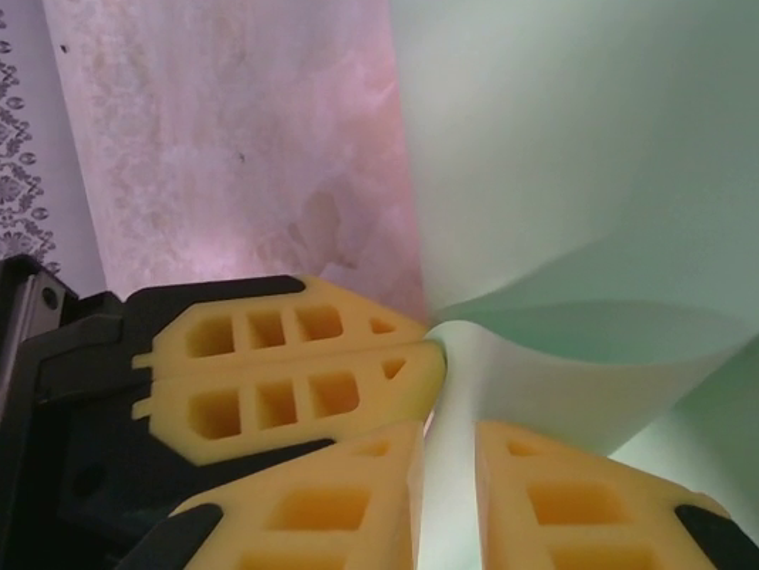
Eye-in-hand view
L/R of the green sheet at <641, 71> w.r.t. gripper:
Right.
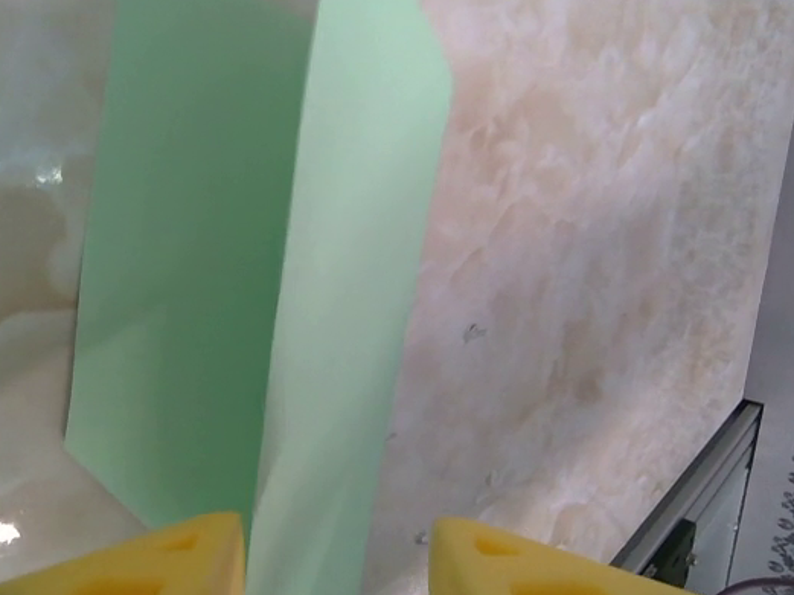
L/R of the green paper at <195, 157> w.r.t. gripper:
Left.
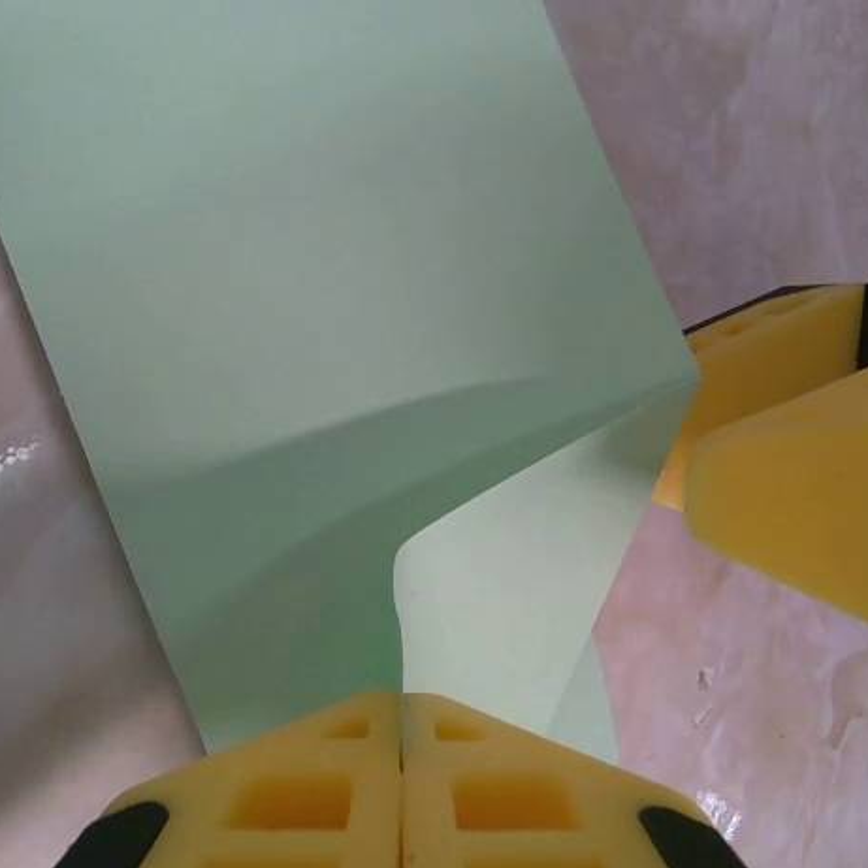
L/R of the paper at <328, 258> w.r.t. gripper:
Left.
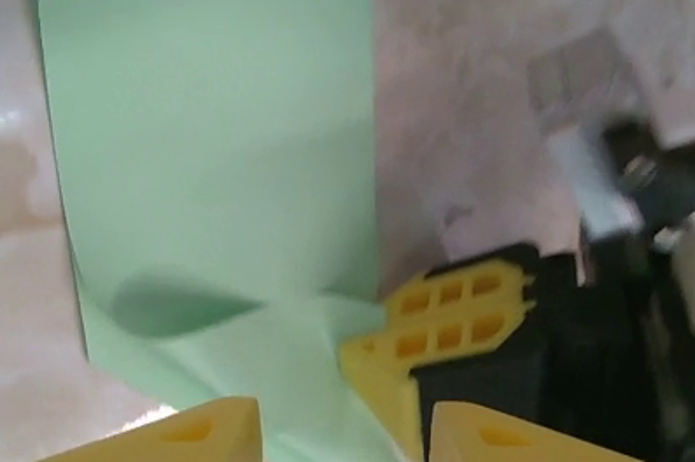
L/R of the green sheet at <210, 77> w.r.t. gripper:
Left.
